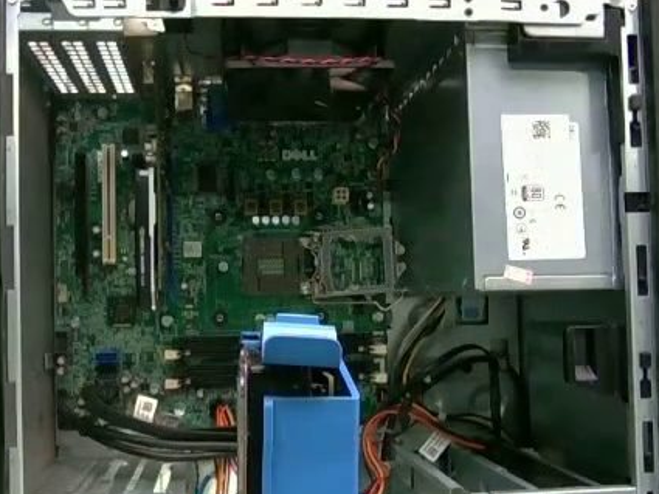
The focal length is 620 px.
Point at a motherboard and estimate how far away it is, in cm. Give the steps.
Location: (202, 225)
Opposite edges: (55, 259), (398, 256)
Span in pixels = sqrt((398 - 55)^2 + (259 - 256)^2) = 343 px
Real span: about 24.6 cm
Distance = focal length * real span / span in pixels = 620 * 24.6 / 343 = 44.5 cm
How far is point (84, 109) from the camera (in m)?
0.450
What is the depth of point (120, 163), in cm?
44.8
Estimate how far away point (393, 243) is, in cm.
43.8
